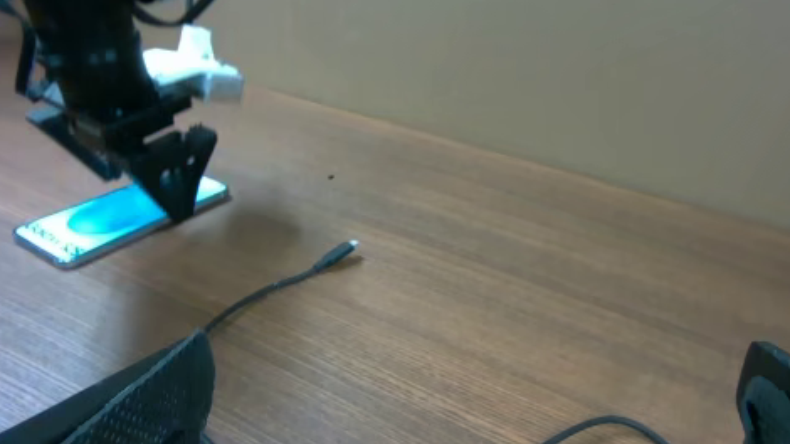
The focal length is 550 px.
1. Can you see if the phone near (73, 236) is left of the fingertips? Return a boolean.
true
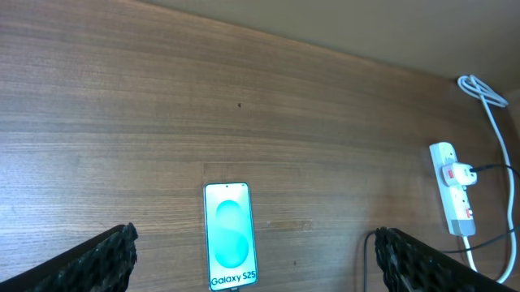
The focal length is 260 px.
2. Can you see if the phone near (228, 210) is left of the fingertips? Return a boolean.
true
